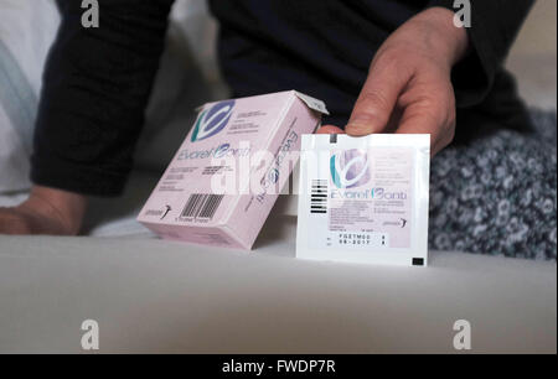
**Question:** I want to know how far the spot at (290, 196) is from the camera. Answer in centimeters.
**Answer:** about 36.2 cm

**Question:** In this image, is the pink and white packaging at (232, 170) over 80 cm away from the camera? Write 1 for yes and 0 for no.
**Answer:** 0

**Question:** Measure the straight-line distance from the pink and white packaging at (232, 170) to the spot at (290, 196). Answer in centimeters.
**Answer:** about 3.7 cm

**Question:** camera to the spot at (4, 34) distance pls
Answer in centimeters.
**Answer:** about 49.6 cm

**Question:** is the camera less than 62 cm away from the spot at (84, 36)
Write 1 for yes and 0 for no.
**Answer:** 1

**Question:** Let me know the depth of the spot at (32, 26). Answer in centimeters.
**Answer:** about 51.7 cm

